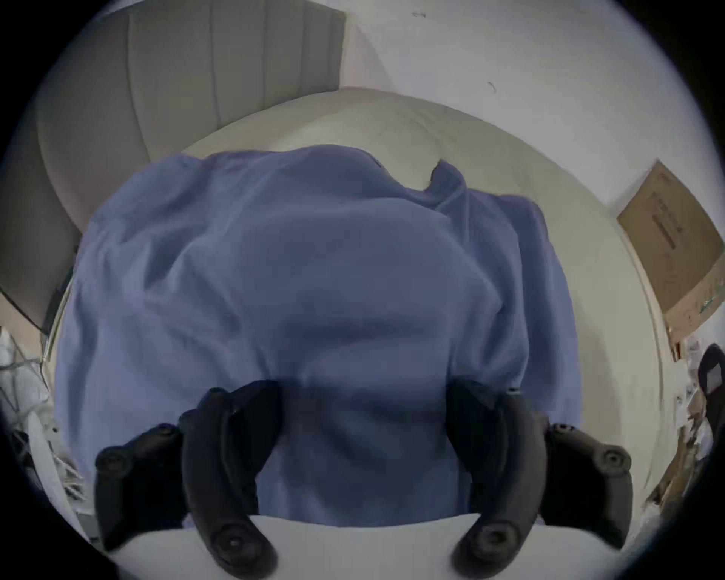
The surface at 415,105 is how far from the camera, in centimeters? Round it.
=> 38 cm
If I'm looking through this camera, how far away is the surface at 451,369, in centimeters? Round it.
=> 13 cm
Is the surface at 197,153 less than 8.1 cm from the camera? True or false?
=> false
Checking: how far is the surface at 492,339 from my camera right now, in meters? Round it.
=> 0.14 m
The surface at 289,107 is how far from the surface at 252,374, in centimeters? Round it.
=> 45 cm
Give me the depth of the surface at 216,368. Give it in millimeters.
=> 121 mm
